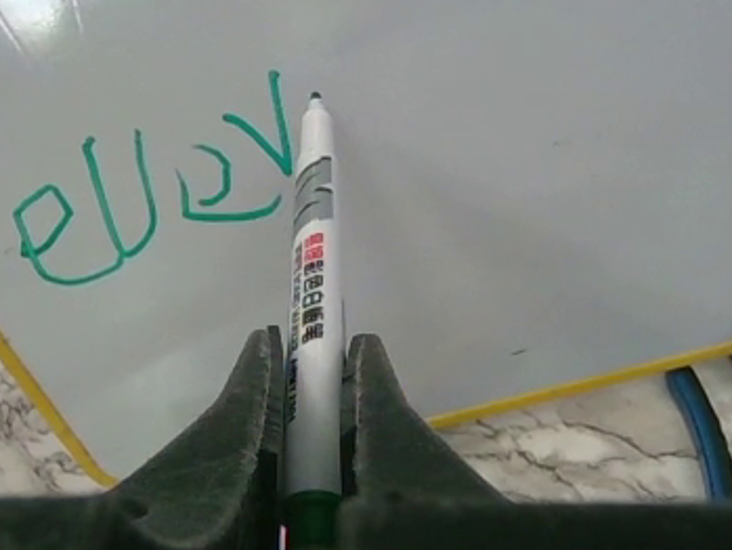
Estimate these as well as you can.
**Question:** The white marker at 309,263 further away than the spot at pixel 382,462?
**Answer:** yes

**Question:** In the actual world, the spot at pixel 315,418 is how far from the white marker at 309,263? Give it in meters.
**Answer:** 0.044

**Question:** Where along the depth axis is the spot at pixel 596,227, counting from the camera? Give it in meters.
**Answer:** 0.272

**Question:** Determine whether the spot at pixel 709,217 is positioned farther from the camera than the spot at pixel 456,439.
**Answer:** no

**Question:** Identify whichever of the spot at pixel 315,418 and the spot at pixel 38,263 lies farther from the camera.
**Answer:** spot at pixel 38,263

